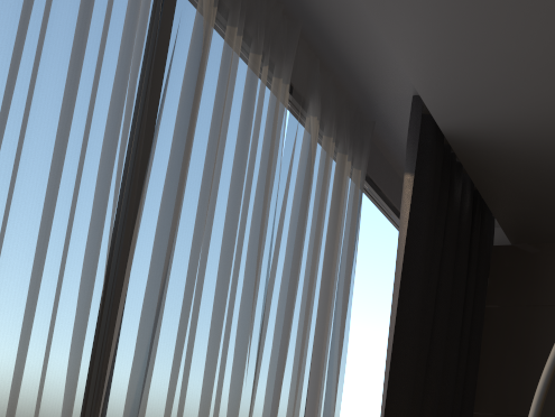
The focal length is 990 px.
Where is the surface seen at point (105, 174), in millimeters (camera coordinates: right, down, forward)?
(-492, -96, 2875)

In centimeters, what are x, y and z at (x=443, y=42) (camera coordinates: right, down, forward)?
(63, -63, 378)

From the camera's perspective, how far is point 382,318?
19.1 feet

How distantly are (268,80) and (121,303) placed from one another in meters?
1.38

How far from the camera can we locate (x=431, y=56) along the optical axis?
3.91 metres

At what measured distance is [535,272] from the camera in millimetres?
6192

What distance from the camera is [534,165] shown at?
4.91 meters

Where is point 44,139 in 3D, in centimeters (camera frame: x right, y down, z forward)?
(-62, -18, 267)

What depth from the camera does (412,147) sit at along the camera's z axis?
4667 mm

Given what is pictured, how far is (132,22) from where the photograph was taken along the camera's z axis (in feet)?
9.84

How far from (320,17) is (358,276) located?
67.3 inches

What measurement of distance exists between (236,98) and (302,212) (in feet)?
2.31

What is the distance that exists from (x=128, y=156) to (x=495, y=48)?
1.53 meters

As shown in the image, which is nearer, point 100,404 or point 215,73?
point 100,404

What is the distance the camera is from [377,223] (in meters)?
5.67

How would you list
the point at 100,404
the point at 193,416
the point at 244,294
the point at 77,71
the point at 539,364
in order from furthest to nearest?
1. the point at 539,364
2. the point at 244,294
3. the point at 193,416
4. the point at 100,404
5. the point at 77,71

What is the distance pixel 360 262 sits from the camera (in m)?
5.40

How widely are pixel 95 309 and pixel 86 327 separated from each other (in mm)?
118

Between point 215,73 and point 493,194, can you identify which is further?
point 493,194

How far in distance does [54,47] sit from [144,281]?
0.80m

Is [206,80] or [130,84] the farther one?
[206,80]

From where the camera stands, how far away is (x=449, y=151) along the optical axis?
5.31 metres

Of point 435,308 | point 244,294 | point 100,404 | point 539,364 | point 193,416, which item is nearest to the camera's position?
point 100,404
